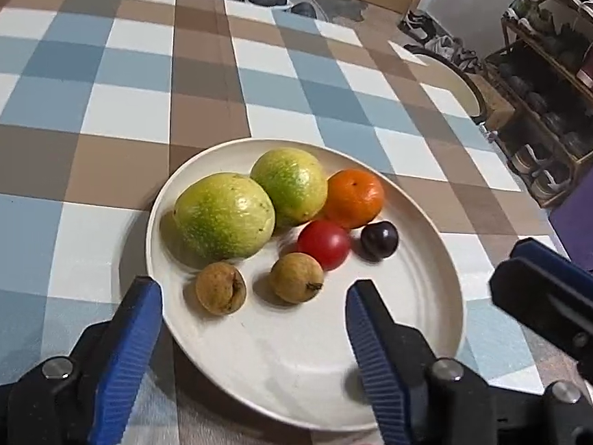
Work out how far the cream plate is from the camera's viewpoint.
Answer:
Roughly 23.2 cm
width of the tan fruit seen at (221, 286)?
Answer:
Roughly 2.8 cm
